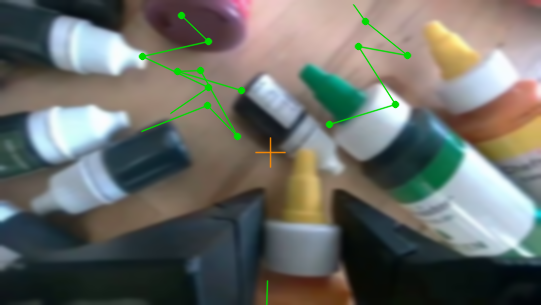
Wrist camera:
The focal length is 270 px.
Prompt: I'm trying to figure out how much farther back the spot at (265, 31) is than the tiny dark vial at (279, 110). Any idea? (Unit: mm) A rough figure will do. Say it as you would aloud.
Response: twenty-one millimetres

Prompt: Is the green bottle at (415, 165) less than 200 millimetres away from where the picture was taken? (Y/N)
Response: Y

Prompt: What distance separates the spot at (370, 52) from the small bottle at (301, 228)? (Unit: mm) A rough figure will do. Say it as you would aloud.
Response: eighty-eight millimetres

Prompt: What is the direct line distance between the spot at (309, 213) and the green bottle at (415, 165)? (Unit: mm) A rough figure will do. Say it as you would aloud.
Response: thirty-eight millimetres

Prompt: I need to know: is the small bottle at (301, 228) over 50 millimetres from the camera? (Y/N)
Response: Y

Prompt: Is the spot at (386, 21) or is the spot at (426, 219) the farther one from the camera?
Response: the spot at (386, 21)

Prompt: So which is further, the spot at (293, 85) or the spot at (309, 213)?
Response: the spot at (293, 85)

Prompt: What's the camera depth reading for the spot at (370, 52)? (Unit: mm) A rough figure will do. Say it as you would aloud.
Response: one hundred twenty-four millimetres

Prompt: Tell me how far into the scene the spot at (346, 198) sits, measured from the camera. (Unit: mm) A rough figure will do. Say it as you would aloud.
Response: ninety-four millimetres

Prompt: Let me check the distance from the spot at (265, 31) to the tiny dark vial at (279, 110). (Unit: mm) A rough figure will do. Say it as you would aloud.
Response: forty-two millimetres

